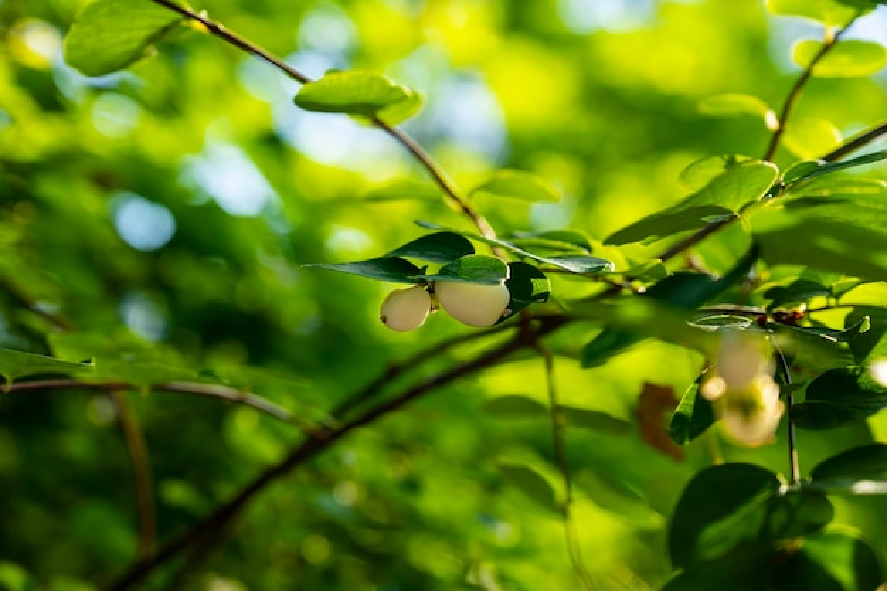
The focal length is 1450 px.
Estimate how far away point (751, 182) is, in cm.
22.0
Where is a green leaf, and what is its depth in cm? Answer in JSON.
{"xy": [539, 258], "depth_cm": 21.0}
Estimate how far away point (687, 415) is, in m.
0.229
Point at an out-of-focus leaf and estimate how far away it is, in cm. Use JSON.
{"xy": [704, 204], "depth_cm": 22.3}
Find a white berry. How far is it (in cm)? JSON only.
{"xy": [473, 301], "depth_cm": 21.2}
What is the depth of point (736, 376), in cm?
19.1
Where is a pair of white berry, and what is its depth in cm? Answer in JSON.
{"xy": [448, 299], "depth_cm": 21.5}
